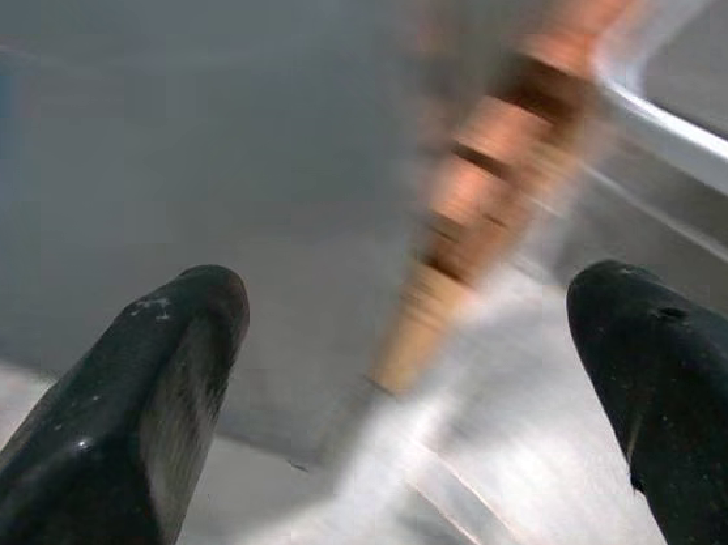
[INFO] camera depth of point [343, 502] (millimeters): 742
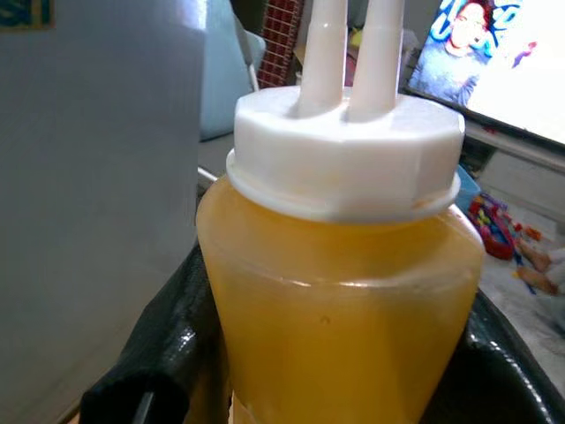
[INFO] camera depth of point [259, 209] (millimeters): 63
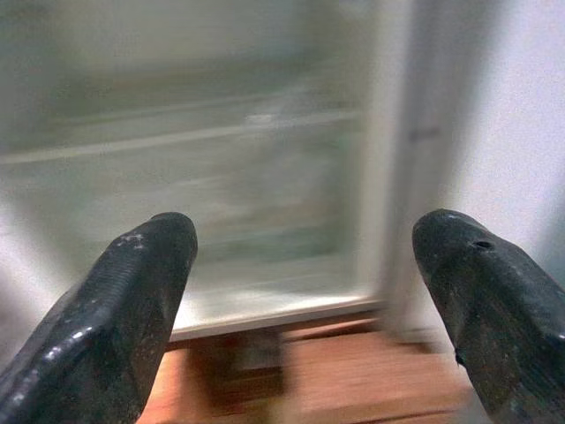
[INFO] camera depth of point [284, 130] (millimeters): 403
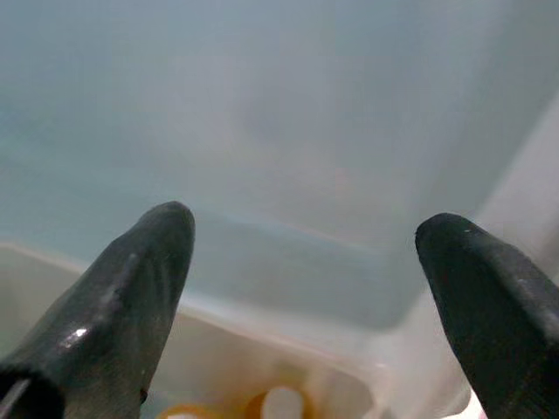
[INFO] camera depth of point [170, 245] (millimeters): 80
